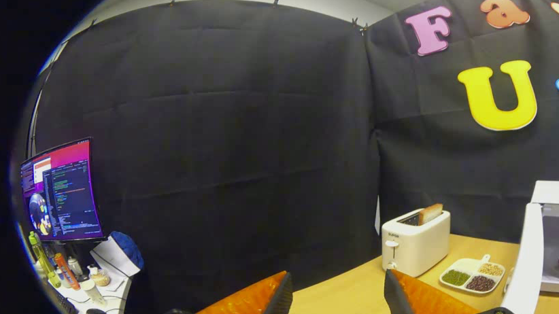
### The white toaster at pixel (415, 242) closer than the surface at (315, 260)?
Yep

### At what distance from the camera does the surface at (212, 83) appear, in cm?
78.0 centimeters

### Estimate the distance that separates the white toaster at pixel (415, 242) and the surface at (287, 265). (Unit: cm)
55.5 centimeters

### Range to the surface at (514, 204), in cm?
42.3 centimeters

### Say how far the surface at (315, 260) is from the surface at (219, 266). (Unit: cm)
40.6 centimeters

